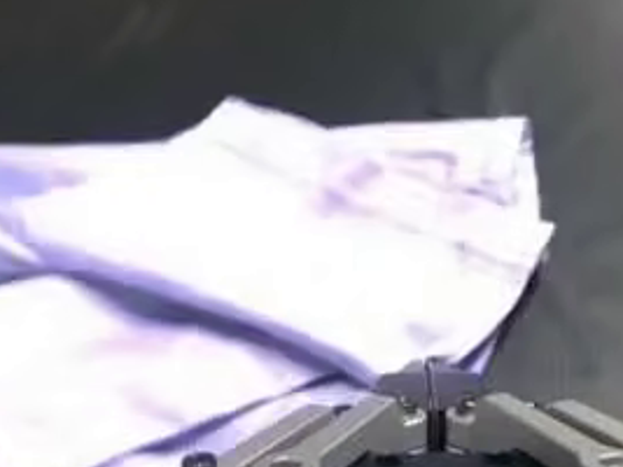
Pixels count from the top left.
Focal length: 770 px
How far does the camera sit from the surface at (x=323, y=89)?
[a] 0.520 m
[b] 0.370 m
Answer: b
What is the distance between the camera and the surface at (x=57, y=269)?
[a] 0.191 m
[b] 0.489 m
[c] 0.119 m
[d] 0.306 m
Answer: d
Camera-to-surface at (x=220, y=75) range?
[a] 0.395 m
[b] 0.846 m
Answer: a
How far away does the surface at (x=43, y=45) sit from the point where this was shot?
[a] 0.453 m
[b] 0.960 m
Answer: a
